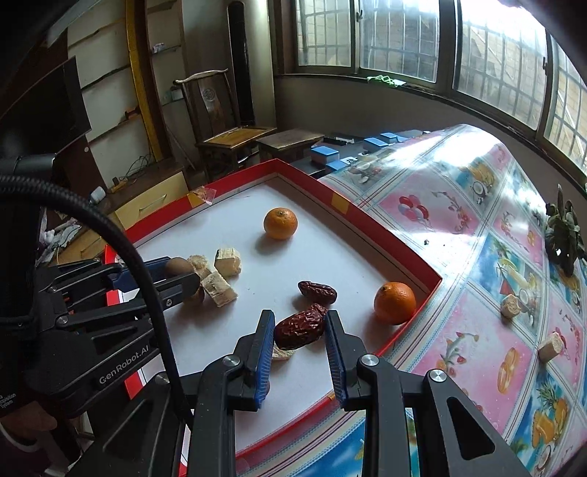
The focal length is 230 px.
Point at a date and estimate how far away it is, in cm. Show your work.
Pixel: (325, 295)
Endpoints: (298, 286), (336, 298)
Apparent size = √((336 − 298)² + (298 − 286)²) = 40 px
Actual size ≈ 3.2 cm
Depth = focal length × actual size ÷ apparent size = 230 × 3.2 ÷ 40 = 18.4 cm
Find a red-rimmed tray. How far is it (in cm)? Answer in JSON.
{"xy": [339, 247], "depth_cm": 22.7}
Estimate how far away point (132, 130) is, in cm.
122.5
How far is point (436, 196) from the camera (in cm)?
27.0
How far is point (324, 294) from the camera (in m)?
0.177
